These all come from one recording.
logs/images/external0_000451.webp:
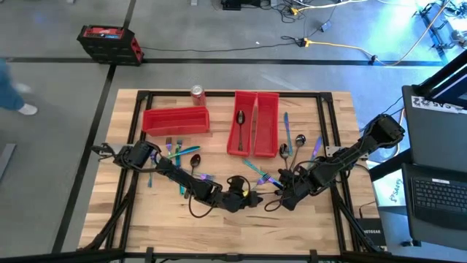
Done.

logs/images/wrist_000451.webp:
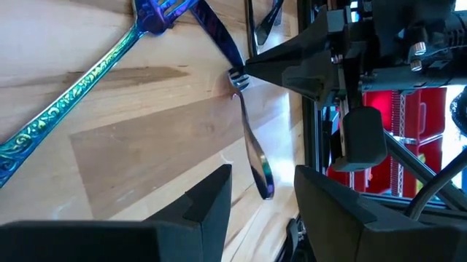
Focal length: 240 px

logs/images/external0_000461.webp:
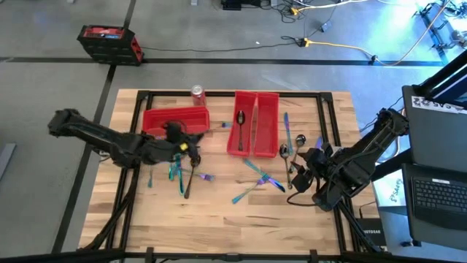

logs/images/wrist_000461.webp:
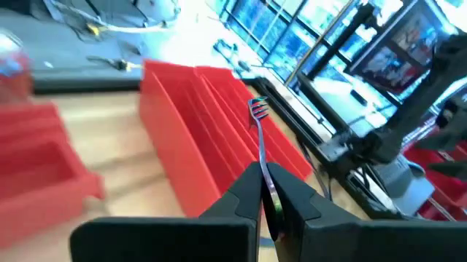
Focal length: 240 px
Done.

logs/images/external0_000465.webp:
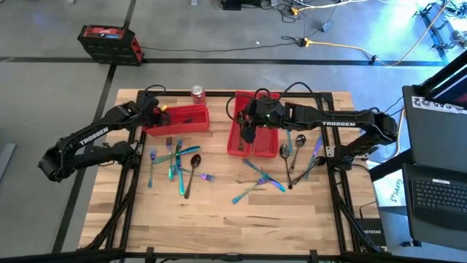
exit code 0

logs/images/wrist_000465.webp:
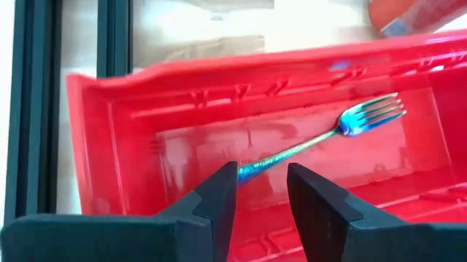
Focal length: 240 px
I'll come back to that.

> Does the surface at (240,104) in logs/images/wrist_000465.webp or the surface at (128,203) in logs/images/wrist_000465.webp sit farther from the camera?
The surface at (240,104) in logs/images/wrist_000465.webp
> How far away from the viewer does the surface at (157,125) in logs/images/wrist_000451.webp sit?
14.1 cm
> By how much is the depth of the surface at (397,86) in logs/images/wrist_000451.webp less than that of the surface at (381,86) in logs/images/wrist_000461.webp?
90.4 cm
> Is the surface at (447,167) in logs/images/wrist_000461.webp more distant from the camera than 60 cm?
Nope
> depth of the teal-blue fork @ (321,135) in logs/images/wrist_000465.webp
20.9 cm
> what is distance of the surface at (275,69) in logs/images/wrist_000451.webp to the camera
20.6 cm
